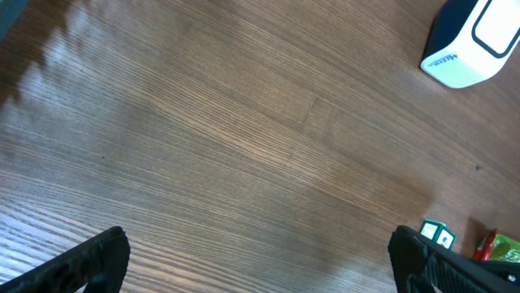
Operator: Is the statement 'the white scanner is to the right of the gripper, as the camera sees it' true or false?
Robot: true
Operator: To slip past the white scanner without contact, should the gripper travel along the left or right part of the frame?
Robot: left
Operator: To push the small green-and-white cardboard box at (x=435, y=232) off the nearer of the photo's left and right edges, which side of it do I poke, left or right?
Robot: left
